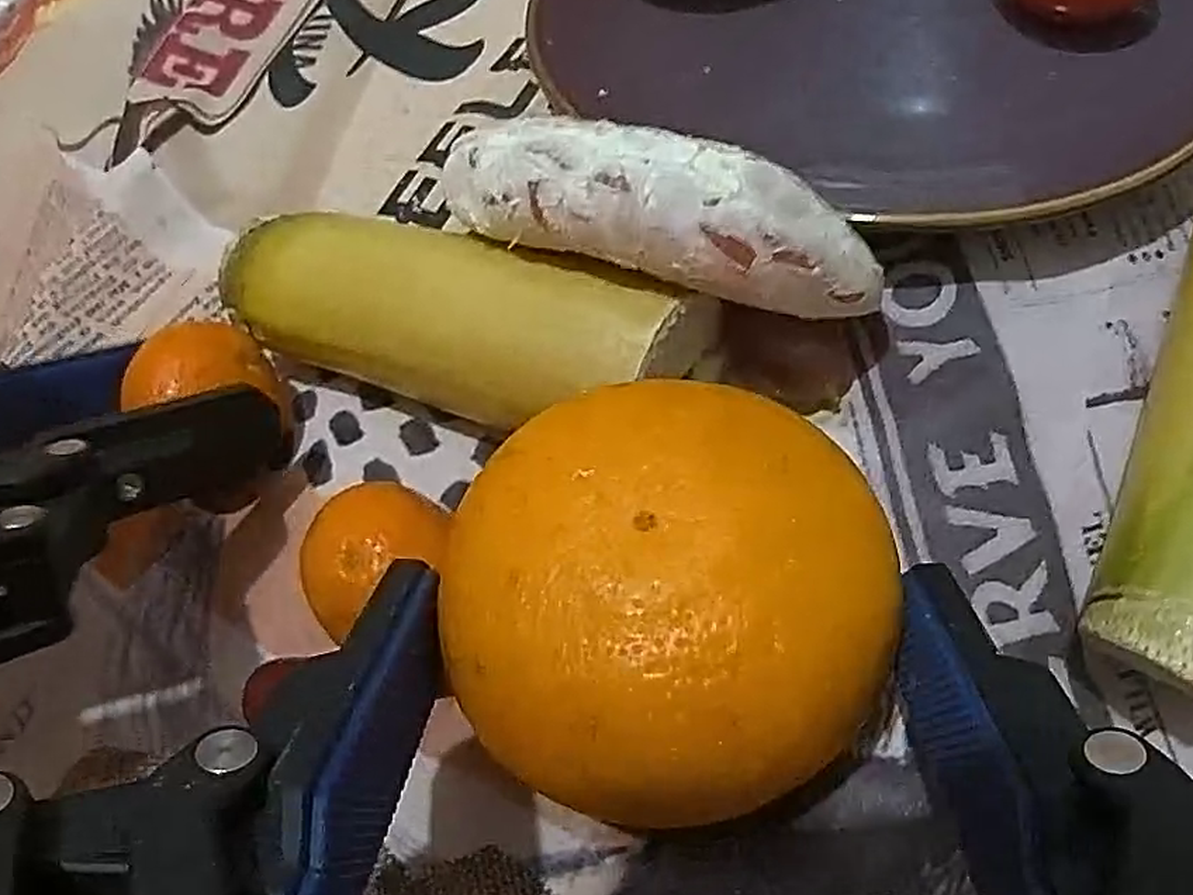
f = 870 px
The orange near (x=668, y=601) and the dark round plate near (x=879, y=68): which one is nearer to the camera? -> The orange
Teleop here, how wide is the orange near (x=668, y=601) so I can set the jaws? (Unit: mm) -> 57 mm
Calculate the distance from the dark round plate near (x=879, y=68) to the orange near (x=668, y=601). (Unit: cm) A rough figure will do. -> 16 cm
